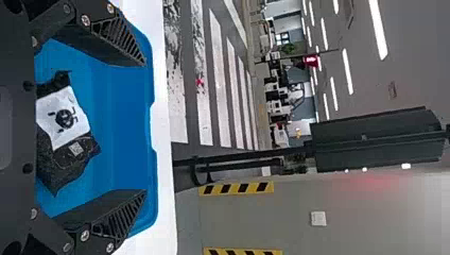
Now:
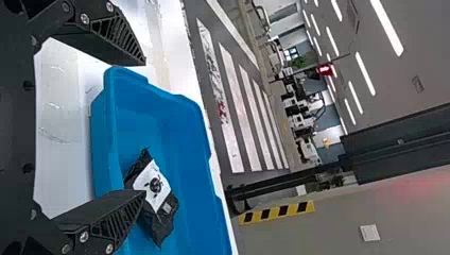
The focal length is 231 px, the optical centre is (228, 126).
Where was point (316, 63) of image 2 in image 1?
[304, 53]
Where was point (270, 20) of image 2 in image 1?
[267, 0]
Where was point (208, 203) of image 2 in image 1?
[141, 153]
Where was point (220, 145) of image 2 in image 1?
[192, 115]
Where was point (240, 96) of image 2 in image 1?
[222, 70]
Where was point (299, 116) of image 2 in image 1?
[278, 102]
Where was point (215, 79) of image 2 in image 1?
[199, 45]
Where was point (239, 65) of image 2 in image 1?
[227, 38]
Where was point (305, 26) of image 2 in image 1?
[301, 13]
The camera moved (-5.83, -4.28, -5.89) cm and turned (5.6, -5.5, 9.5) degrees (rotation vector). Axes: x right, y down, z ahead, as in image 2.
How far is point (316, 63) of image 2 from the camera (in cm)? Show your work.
In image 1: (304, 53)
Lens distortion: small
With the camera's turn undone = (304, 53) rotated by (-5.6, 5.5, -9.5) degrees = (315, 62)
Disparity in x = 315 - 316 = -1 px, too small to triangulate
Depth ≈ 693.1 cm
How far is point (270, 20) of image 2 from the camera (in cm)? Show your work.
In image 1: (267, 0)
Lens distortion: small
With the camera's turn undone = (267, 0) rotated by (-5.6, 5.5, -9.5) degrees = (269, 20)
Disparity in x = 269 - 270 = -1 px, too small to triangulate
Depth ≈ 709.0 cm
